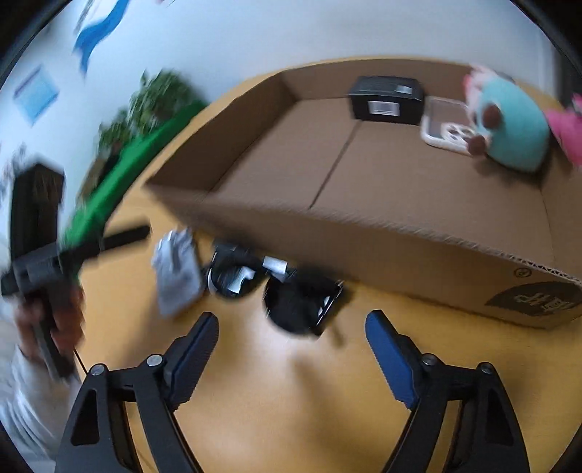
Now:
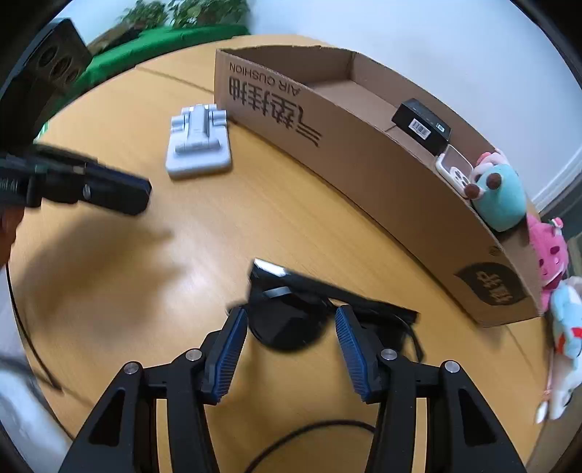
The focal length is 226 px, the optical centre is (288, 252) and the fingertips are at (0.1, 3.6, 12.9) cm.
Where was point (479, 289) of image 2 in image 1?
[527, 308]
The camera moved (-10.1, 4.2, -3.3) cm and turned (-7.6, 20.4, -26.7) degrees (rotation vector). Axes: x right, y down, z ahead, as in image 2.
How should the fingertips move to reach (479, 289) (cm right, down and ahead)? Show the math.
Match in image 1: (527, 308)
Lens distortion: too large to triangulate
Depth ≈ 15.9 cm
Right of the camera ≈ 18.7 cm
Down from the camera ≈ 3.6 cm
Offset = (right, down, depth) − fingertips = (18.7, 3.6, 15.9) − (0.1, 3.6, 12.9) = (18.6, 0.0, 3.0) cm
If I closed now, would that point be between the fingertips? no
